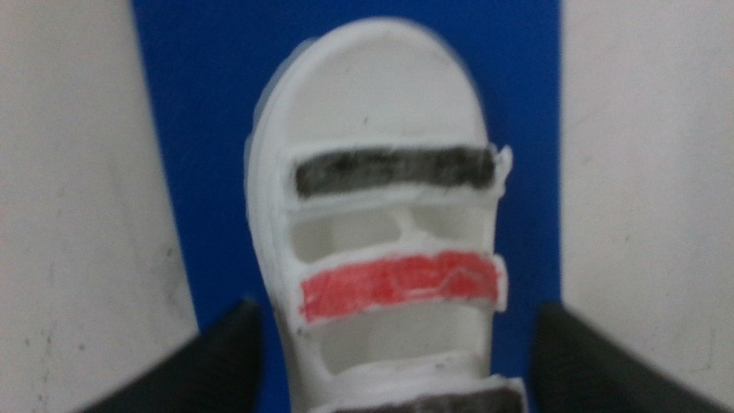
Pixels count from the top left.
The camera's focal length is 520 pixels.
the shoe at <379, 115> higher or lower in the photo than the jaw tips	Higher.
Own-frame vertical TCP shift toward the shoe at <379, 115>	Up.
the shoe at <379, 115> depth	0.118 m.
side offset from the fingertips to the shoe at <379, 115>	Left by 0.003 m.
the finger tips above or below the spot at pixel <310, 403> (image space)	Above.
